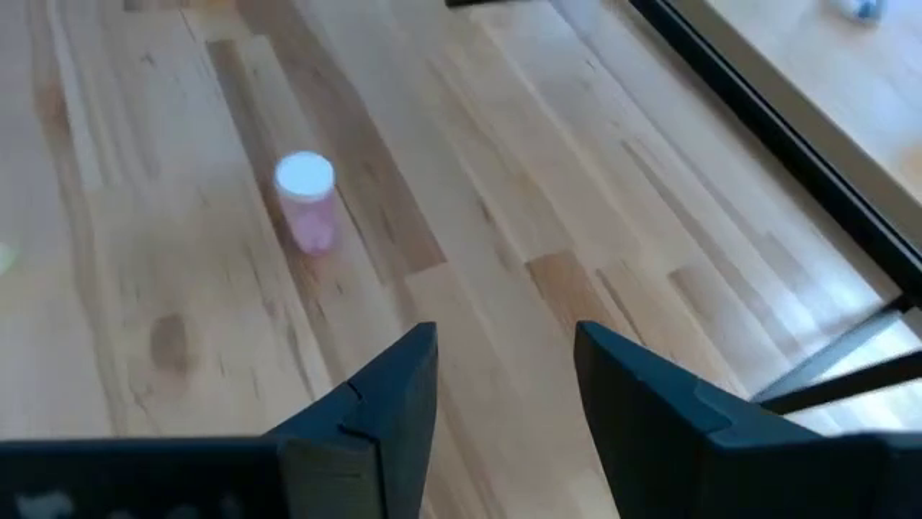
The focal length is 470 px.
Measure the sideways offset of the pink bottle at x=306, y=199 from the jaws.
8.9 cm left

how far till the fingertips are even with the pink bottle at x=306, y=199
12.3 cm

